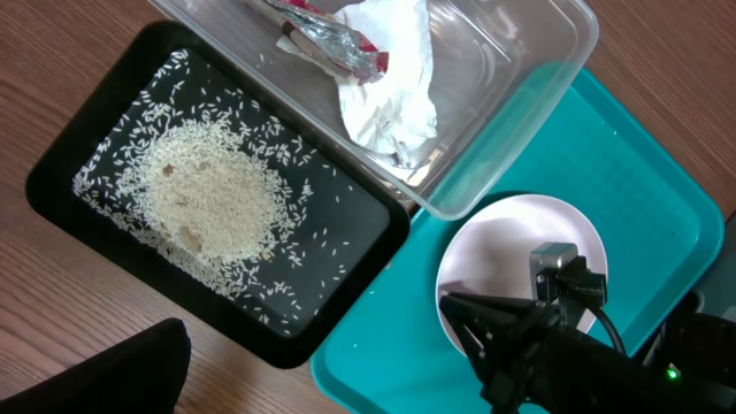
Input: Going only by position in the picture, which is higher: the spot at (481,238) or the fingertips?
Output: the spot at (481,238)
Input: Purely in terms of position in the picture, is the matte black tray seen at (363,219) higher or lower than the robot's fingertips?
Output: higher
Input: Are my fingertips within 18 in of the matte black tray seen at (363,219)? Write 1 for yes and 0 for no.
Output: 1
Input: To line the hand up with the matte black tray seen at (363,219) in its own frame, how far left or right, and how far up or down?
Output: left by 0.2 in / down by 3.9 in
